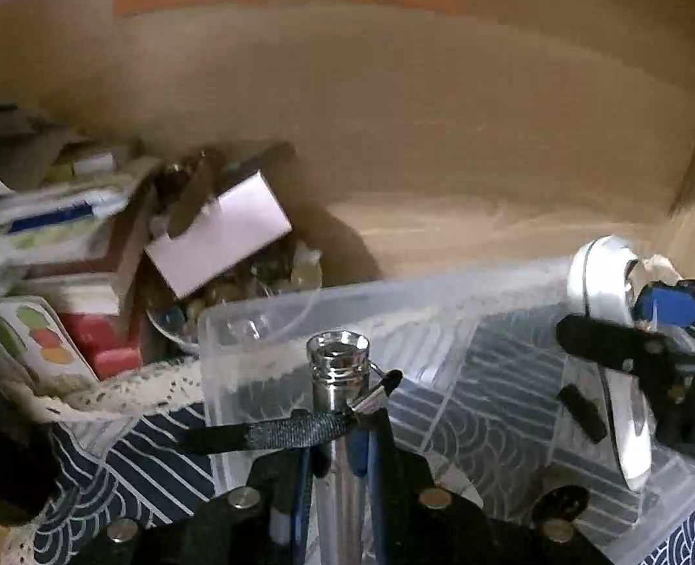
What is the Euclidean distance between point column 623, row 49 and point column 484, row 180, in cm? Return JSON.
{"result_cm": 17.4}
What depth would a depth sensor at the camera report for point column 623, row 49, in cm? Return JSON.
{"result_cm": 22.1}
distance camera point column 185, row 317
Answer in cm. Return JSON.
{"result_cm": 19.9}
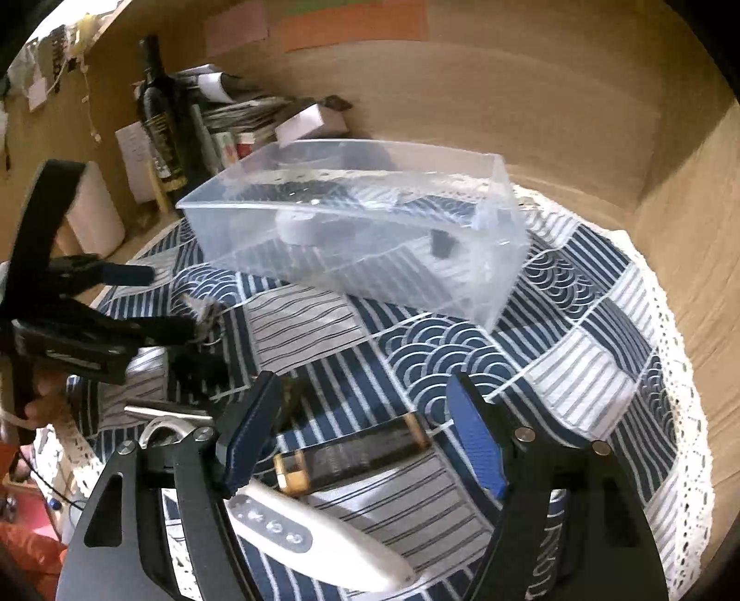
What is the Euclidean distance between point column 322, row 193 and point column 411, row 144, in cm? Return JSON.
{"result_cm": 12.4}
What depth would a depth sensor at the camera report for point column 390, row 438, in cm? Return JSON.
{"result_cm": 12.9}
distance camera point column 411, row 144
Answer in cm. Return JSON.
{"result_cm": 24.3}
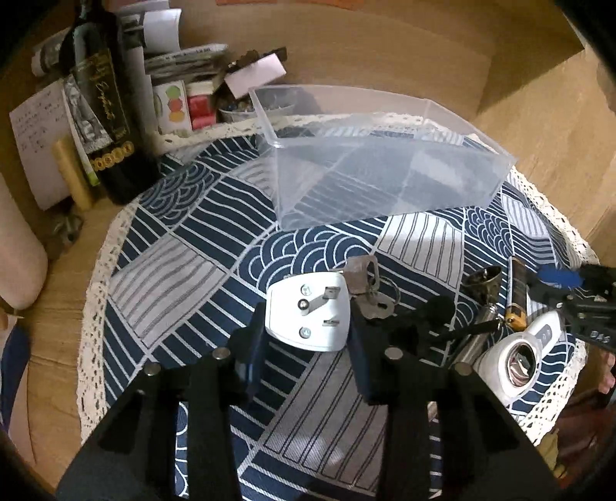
What is the Euclidean distance between point column 258, row 177 and point column 327, row 316, in cm? Return JSON.
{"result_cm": 14.8}
What depth would a depth sensor at the camera report for point column 357, row 83, in cm? Return JSON.
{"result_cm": 30.9}
distance camera point column 337, row 425
Answer in cm. Return JSON.
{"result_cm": 9.2}
